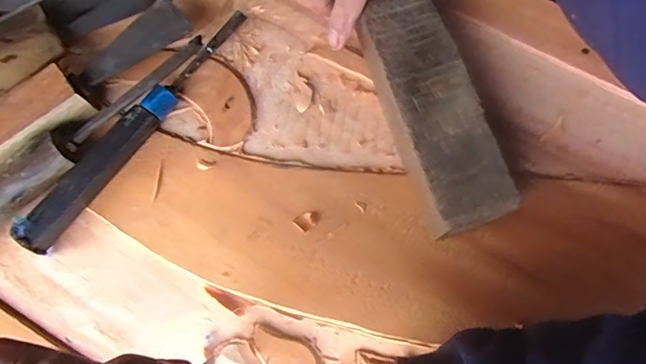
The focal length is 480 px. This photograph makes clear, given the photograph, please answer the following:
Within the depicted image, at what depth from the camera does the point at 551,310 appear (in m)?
0.322

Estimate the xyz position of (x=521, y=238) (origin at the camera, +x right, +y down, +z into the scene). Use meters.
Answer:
(0.140, 0.040, 0.334)

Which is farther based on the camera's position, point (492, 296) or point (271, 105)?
point (271, 105)

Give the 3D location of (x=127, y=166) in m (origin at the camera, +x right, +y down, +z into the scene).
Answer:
(-0.145, -0.011, 0.359)

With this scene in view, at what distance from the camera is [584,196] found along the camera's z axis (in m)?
0.343

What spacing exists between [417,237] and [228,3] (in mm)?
240

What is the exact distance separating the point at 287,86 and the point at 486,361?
24.3 cm

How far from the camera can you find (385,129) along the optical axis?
0.365 m

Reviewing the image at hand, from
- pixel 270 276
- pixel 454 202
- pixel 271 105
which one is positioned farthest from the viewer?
pixel 271 105

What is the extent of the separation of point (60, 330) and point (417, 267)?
253 millimetres

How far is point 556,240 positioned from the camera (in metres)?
0.333

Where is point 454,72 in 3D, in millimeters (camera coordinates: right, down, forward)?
(90, -74, 327)

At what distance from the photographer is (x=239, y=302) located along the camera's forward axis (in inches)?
13.03

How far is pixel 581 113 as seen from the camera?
361 millimetres

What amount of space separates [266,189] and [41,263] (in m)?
0.169

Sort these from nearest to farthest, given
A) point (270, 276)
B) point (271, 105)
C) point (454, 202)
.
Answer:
point (454, 202) → point (270, 276) → point (271, 105)

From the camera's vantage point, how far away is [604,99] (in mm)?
361

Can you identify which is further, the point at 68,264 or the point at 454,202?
the point at 68,264

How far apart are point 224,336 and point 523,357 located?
7.62 inches

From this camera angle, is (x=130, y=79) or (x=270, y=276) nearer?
(x=270, y=276)

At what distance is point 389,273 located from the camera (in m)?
0.331

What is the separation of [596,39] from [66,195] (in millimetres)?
394

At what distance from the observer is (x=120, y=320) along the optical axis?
1.094ft
